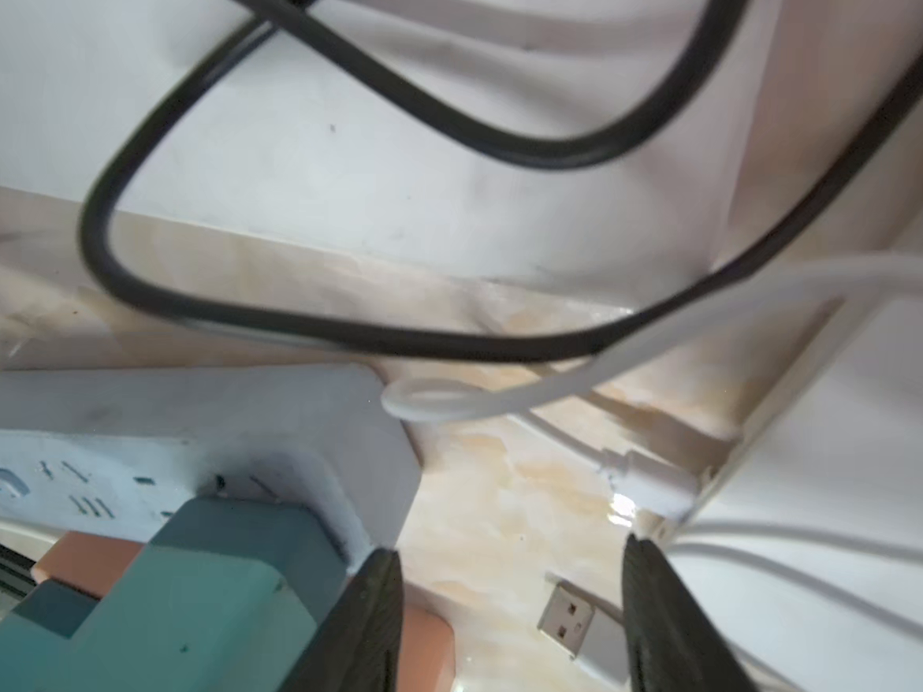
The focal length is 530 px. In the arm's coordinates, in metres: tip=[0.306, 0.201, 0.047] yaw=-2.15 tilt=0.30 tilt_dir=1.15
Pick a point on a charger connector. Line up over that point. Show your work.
Charger connector: at (649, 489)
Where the gripper would land: (557, 434)
Gap right in the picture ≈ 0.022 m
Gap up in the picture ≈ 0.000 m
Picture right, in the arm's axes = (cos(yaw), sin(yaw)) = (cos(-2.15), sin(-2.15)) = (-0.547, -0.837)
Picture up, in the arm's axes = (-sin(yaw), cos(yaw)) = (0.837, -0.547)
Move = gap right × picture right + gap up × picture up = 0.022 × (-0.547, -0.837) + 0.000 × (0.837, -0.547) = (-0.012, -0.018) m
New position = tip + move = (0.306, 0.201) + (-0.012, -0.018) = (0.294, 0.183) m
Length of the move = √((-0.012)² + (-0.018)²) = 0.022 m
Lined up before the move (within 0.02 m)? 0.022 ≥ 0.02, so no
